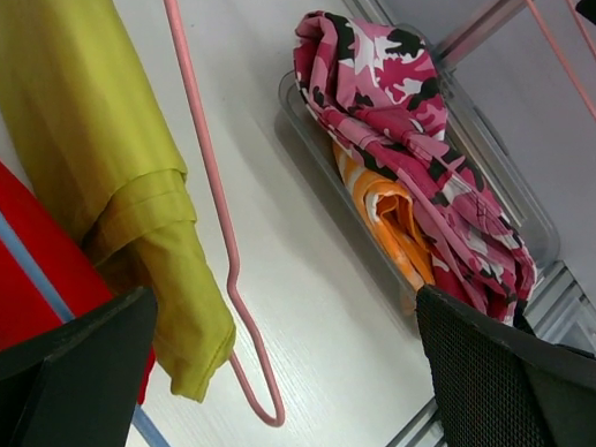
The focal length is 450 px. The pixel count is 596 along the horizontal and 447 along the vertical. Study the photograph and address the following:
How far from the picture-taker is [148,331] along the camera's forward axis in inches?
5.51

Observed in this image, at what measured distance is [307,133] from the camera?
21.82 inches

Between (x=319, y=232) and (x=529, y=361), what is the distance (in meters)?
0.539

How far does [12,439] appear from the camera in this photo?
0.235 feet

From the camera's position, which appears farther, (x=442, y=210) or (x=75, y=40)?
(x=442, y=210)

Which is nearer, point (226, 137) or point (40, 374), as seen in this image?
point (40, 374)

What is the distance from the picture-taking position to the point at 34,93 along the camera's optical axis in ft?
1.003

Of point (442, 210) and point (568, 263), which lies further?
point (568, 263)

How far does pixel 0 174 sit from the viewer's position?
0.206 meters

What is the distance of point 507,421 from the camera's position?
8.8 cm

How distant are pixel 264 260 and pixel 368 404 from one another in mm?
228

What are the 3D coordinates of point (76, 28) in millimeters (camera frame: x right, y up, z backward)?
(-113, 100, -227)

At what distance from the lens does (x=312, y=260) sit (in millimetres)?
602

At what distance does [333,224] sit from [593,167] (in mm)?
405

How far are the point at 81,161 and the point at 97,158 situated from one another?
29 mm

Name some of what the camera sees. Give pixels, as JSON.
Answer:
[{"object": "pink hanger", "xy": [226, 227]}]

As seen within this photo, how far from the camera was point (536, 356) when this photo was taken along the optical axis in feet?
0.285

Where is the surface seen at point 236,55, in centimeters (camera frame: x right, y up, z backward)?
(-8.9, 24.2, -65.3)
